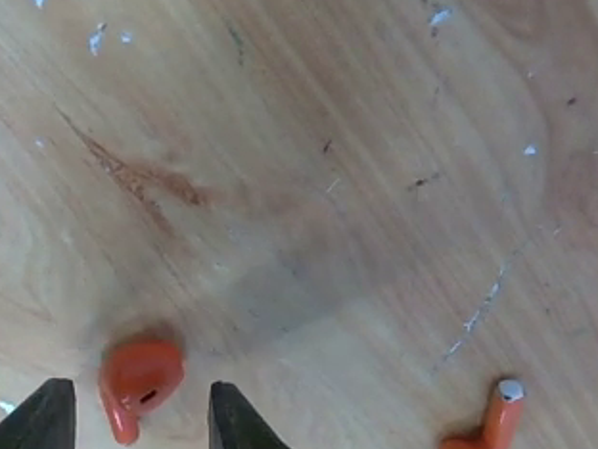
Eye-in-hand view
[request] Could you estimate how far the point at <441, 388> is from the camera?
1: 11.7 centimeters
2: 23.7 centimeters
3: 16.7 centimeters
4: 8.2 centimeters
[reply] 3
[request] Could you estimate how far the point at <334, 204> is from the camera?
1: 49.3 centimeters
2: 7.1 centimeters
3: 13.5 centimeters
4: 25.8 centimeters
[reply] 3
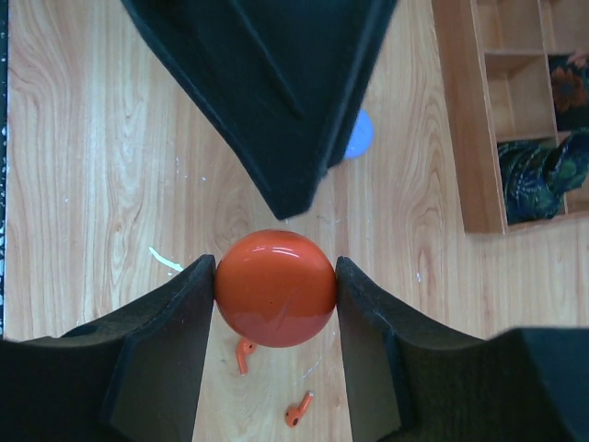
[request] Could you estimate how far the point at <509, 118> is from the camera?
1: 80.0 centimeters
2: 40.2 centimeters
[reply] 2
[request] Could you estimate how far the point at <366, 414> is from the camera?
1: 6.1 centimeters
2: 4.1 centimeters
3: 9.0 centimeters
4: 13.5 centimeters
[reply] 3
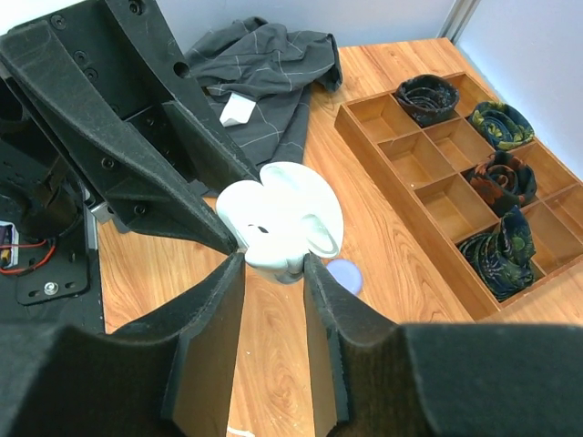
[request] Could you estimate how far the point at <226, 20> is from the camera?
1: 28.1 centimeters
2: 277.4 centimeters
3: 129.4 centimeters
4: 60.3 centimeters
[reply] 4
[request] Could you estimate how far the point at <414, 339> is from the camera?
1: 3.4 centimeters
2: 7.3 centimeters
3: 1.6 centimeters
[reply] 1
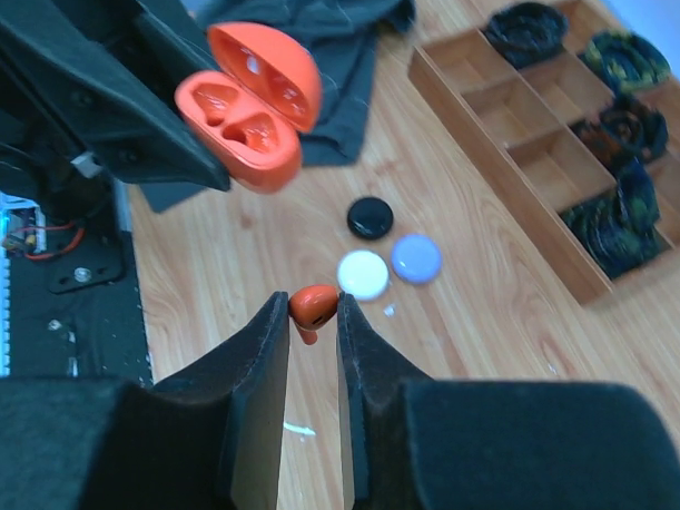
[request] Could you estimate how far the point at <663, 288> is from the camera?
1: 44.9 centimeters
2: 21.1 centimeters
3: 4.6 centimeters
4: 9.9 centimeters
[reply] 1
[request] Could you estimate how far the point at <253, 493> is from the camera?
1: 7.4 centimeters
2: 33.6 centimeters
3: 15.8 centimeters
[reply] 1
